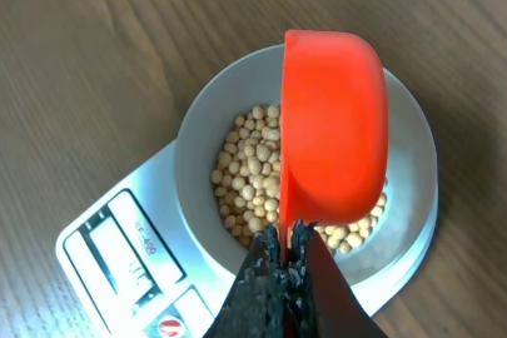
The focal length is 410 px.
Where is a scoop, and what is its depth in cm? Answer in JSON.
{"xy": [333, 75], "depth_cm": 10.4}
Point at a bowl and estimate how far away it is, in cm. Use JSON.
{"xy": [247, 85], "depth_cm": 21.8}
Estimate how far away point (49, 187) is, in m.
0.28
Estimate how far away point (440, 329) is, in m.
0.23
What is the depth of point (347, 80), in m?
0.10
